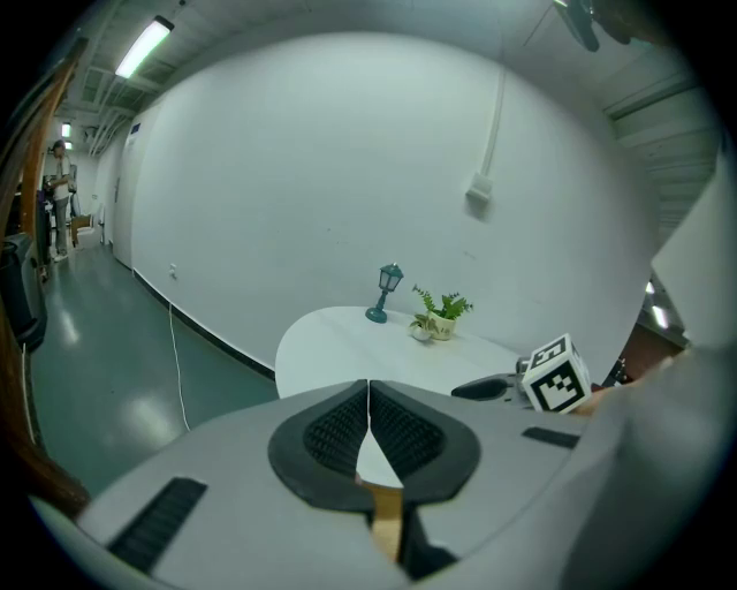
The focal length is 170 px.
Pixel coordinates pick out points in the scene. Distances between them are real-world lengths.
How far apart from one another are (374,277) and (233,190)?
0.897 meters

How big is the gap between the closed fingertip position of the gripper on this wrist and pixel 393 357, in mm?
318

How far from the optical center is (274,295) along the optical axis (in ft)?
2.691

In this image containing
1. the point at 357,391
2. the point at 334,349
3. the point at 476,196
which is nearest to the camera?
the point at 357,391

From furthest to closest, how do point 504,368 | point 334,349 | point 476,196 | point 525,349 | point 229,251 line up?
point 229,251
point 525,349
point 476,196
point 504,368
point 334,349

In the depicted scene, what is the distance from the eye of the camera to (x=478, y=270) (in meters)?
0.668

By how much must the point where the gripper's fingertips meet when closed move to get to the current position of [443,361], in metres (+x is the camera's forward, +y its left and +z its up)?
(0.349, -0.203, -0.139)

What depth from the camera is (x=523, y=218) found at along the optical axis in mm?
580

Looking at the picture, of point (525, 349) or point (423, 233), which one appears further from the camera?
point (525, 349)

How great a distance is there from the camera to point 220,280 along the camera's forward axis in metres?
0.854

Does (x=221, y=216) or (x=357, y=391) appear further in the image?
(x=221, y=216)

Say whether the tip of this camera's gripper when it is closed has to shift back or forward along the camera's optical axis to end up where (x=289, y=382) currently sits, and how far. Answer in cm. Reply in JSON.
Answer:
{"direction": "forward", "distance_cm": 13.7}

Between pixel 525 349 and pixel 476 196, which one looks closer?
pixel 476 196

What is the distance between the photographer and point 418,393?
0.288 ft

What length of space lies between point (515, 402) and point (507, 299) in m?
0.690

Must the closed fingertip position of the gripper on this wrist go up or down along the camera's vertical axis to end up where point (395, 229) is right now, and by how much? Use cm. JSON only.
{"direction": "up", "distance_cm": 31.5}

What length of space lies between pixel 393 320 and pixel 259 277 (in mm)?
705

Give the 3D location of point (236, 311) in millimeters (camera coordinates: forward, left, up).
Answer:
(889, 801, -104)

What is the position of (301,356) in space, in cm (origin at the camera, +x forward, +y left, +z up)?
(31.1, 13.3, -12.0)

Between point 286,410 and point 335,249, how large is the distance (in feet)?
2.337

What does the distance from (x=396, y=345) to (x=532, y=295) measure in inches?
29.20

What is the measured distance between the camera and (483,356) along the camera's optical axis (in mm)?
558

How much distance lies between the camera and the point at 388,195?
2.104 ft

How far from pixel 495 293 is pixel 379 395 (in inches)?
31.97

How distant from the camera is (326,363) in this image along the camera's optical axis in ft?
1.044

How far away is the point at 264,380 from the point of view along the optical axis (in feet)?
3.166

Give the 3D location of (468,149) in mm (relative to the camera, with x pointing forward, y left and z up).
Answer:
(542, -409, 608)
